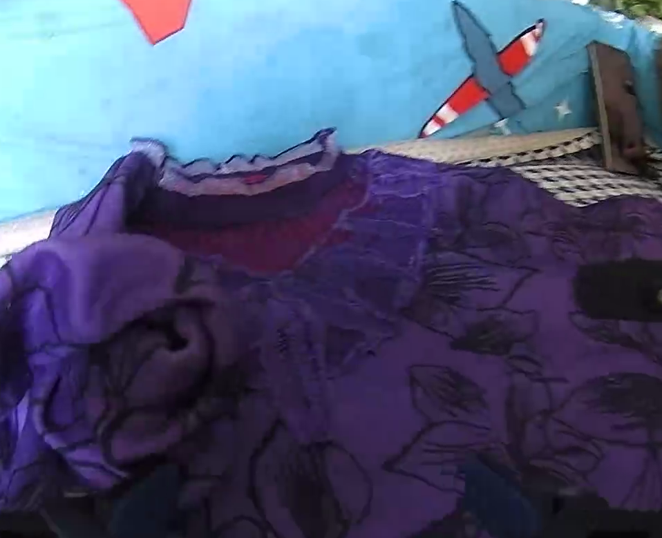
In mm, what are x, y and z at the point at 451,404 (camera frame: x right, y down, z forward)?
(56, 62, 228)

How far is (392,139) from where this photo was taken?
44.6cm

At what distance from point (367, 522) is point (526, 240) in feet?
0.747

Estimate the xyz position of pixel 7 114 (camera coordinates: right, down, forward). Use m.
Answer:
(-0.223, -0.117, 0.299)

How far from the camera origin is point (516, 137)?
0.490 m

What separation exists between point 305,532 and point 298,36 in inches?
13.88

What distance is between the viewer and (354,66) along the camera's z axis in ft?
1.344

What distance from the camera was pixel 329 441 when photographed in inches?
8.23

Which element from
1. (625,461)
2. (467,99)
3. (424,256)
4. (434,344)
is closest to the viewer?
(625,461)

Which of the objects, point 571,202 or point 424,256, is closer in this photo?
point 424,256

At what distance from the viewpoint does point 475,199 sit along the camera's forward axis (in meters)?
0.369

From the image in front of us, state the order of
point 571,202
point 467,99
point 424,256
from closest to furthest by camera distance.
1. point 424,256
2. point 571,202
3. point 467,99

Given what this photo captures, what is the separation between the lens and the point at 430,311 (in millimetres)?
274

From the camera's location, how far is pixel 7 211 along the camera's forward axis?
0.319 m

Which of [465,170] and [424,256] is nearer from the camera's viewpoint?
[424,256]

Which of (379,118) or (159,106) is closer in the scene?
(159,106)

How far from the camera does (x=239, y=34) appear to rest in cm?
36.1

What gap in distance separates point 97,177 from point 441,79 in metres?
0.307

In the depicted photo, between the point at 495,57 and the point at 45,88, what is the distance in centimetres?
40.2

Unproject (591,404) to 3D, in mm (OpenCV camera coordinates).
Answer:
(134, 65, 233)

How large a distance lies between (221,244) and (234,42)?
169mm

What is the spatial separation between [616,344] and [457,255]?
11.1cm

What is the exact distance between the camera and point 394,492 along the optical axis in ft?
0.627
